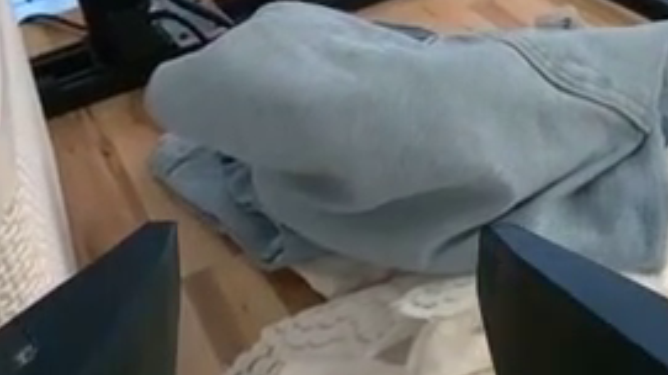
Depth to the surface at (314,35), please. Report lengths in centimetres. The depth is 35.2 cm.
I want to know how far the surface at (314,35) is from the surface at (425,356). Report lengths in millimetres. Close to 143 mm.
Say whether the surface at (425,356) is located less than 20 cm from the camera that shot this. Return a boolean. false
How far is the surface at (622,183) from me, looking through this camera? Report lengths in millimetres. The depth is 352 mm.
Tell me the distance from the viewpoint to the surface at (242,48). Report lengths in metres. Around 0.344 m.
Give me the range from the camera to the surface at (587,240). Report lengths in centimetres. 33.5 cm, roughly.
